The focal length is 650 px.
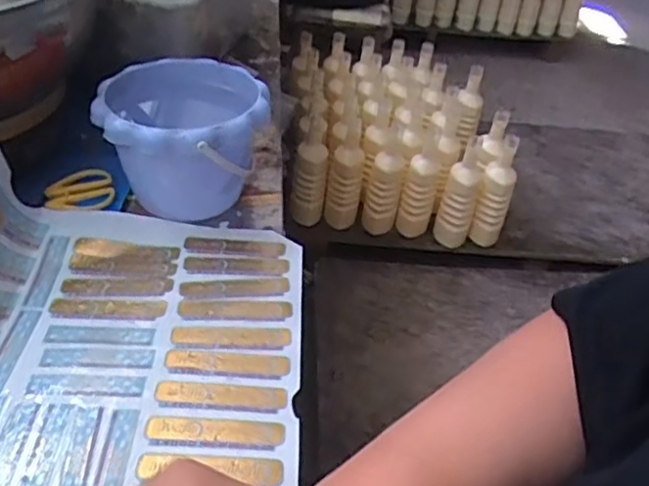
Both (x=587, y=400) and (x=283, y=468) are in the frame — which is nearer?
(x=587, y=400)

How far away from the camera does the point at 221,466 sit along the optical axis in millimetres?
426

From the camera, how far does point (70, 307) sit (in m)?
0.52

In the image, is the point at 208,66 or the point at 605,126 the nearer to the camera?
the point at 208,66

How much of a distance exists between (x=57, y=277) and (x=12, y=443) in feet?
0.55

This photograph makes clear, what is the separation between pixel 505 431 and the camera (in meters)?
0.32

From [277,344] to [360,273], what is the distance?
3.147 ft

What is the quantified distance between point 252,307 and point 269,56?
0.51 m

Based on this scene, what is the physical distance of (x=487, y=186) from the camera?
1.54 metres

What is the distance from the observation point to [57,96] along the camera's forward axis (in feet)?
2.10

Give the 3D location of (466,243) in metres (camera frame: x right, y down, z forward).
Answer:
(0.351, 0.003, 1.625)

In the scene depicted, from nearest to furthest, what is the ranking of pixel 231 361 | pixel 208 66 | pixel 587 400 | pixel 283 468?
pixel 587 400, pixel 283 468, pixel 231 361, pixel 208 66

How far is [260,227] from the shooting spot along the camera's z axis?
0.63m

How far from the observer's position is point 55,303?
1.727ft

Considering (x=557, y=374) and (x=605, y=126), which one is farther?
(x=605, y=126)

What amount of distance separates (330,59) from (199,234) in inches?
55.43

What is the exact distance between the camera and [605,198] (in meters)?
1.89

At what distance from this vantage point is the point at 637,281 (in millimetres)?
339

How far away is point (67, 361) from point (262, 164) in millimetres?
317

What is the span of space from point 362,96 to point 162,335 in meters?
1.39

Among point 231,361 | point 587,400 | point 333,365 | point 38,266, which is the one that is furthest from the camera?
point 333,365

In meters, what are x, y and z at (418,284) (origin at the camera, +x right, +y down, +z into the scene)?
(0.213, 0.093, 1.481)

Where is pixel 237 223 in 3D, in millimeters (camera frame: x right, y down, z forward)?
(-85, -19, 627)
